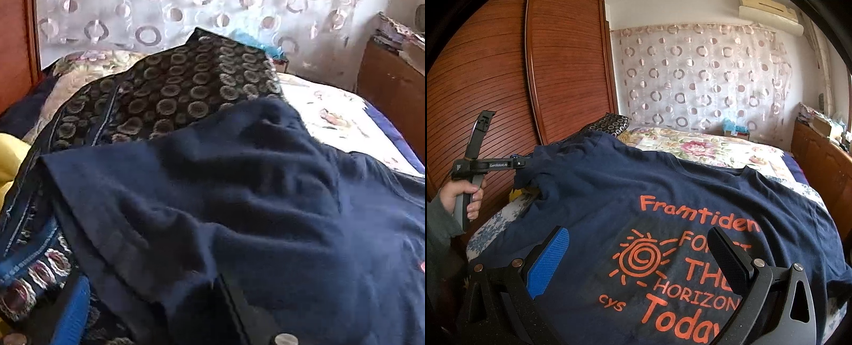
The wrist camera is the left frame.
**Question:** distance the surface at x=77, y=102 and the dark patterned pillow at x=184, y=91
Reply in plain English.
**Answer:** Measured point to point, the surface at x=77, y=102 and the dark patterned pillow at x=184, y=91 are 9.0 cm apart.

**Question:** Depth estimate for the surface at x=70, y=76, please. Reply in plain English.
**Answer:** The camera depth at the surface at x=70, y=76 is 99.2 cm.

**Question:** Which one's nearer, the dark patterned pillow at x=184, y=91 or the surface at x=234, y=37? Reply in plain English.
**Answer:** Out of the dark patterned pillow at x=184, y=91 and the surface at x=234, y=37, closest to the camera is the dark patterned pillow at x=184, y=91.

